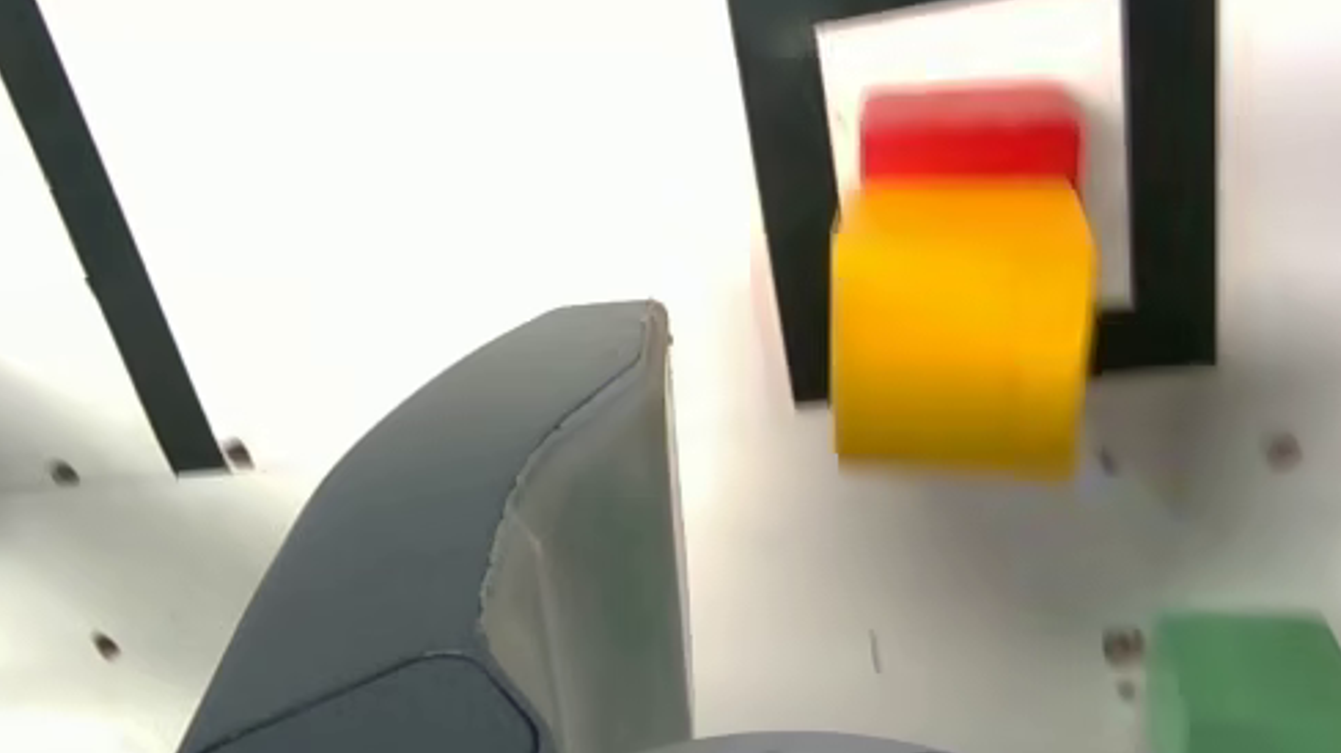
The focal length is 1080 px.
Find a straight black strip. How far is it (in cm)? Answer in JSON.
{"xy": [81, 204], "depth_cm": 28.8}
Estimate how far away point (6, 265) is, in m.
0.30
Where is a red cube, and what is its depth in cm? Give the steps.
Position in the image: (965, 136)
Opposite edges: (861, 134), (1084, 134)
Size in pixels = 1084 − 861 = 223 px
True size ≈ 3.9 cm
Depth = focal length × true size ÷ size in pixels = 1080 × 3.9 ÷ 223 = 18.9 cm
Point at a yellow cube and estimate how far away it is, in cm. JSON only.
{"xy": [963, 325], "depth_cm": 17.1}
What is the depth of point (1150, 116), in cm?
22.4
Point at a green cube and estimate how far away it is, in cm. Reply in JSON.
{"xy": [1259, 702], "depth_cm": 23.9}
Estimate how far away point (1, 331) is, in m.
0.31
